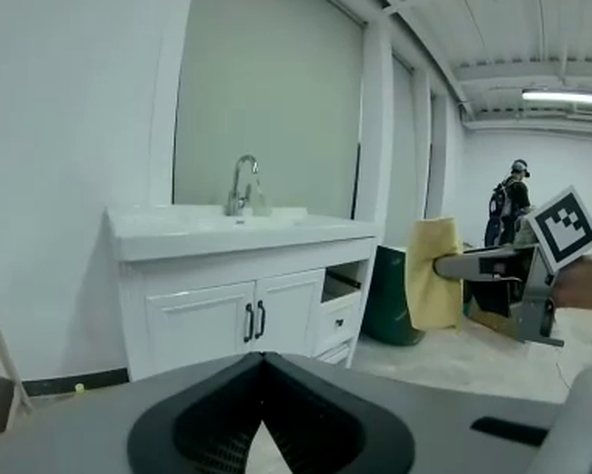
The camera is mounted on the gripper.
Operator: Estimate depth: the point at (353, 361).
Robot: About 51.1 in from the camera.
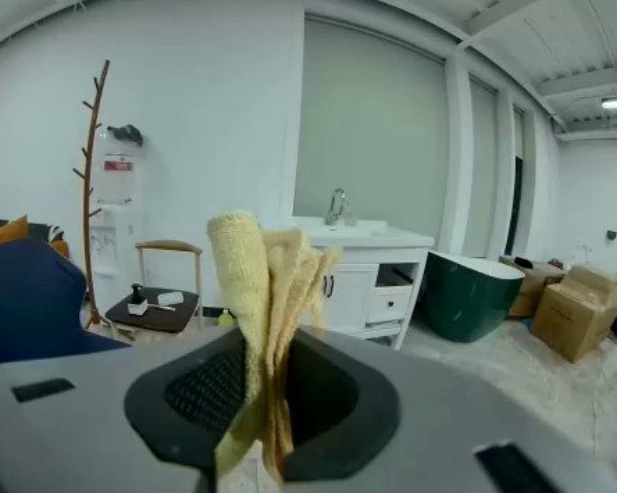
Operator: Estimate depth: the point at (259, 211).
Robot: About 55.0 in from the camera.
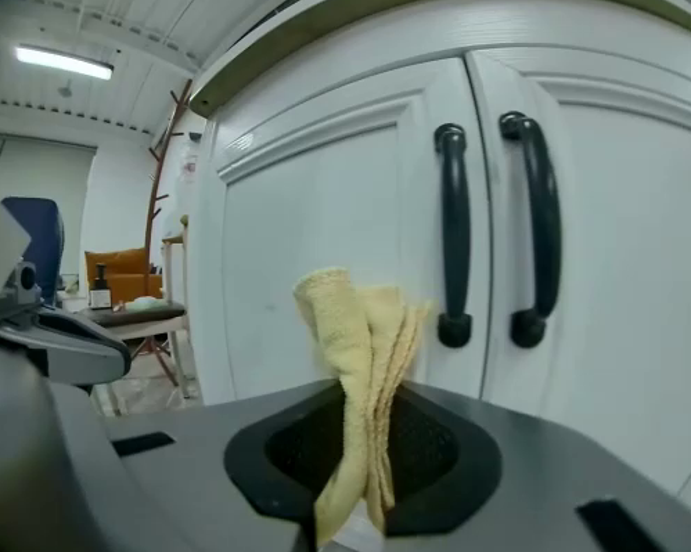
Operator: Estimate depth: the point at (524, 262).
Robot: About 3.2 in from the camera.
